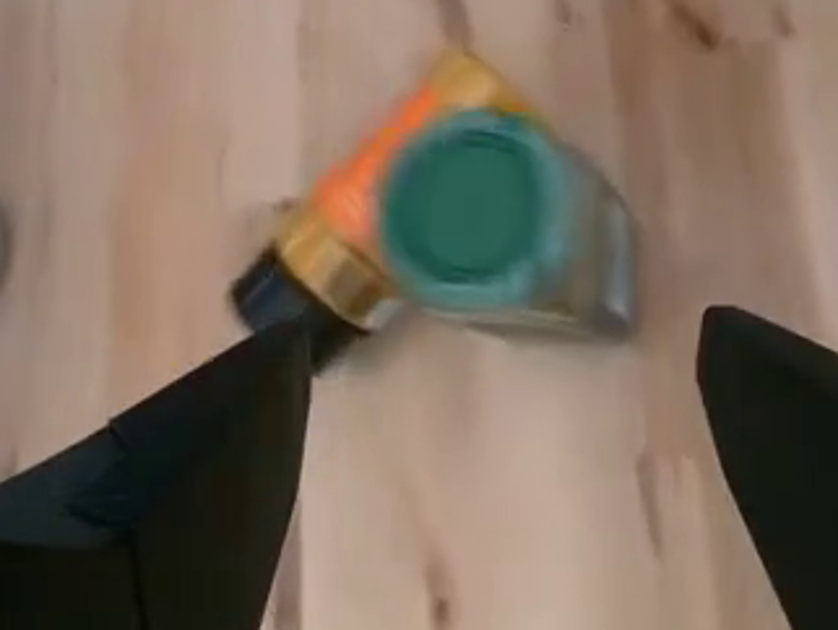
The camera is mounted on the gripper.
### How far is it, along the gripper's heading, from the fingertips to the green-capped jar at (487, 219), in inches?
The green-capped jar at (487, 219) is 2.7 inches ahead.

